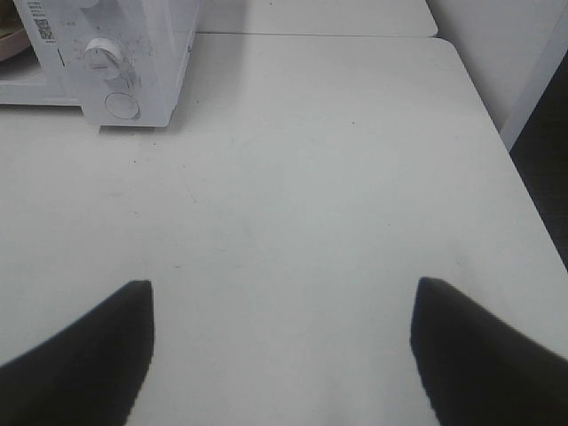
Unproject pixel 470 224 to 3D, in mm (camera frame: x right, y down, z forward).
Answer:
(190, 29, 454)

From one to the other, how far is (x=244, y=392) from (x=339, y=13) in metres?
0.618

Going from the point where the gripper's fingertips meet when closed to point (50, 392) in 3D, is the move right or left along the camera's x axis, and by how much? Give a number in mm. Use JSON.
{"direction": "left", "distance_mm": 36}

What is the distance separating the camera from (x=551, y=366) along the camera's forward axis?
0.251 feet

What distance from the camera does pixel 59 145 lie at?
51.8 centimetres

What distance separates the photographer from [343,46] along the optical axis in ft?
2.220

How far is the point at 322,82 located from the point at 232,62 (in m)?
0.134

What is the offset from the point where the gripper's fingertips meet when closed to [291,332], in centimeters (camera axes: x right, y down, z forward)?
(0.6, 8.3, 25.0)

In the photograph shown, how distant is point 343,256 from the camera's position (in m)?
0.422

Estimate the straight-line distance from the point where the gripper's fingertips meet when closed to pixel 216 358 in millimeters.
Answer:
261

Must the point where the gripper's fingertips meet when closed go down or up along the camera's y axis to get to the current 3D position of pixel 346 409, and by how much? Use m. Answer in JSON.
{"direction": "down", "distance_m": 0.128}

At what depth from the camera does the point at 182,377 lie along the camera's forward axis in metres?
0.347

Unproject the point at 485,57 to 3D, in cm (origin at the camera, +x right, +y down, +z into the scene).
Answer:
(28.3, -19.4, 62.6)

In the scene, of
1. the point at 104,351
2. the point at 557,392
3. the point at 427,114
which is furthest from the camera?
the point at 427,114

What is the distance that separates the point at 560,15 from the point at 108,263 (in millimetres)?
528

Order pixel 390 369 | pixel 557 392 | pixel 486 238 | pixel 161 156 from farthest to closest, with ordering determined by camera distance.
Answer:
pixel 161 156 → pixel 486 238 → pixel 390 369 → pixel 557 392

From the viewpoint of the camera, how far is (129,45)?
1.443ft

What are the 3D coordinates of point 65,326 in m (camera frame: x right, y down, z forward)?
(-0.182, 0.109, 0.373)

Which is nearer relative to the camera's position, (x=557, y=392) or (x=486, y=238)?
(x=557, y=392)

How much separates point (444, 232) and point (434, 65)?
0.310 m

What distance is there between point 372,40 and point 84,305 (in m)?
0.549

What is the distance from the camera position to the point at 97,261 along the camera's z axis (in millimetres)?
415

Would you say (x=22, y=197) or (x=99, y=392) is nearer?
(x=99, y=392)

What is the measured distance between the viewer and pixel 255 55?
0.654 m

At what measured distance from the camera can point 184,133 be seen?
21.11 inches

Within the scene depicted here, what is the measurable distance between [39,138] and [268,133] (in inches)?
10.56

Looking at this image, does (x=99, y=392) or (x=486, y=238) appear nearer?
(x=99, y=392)
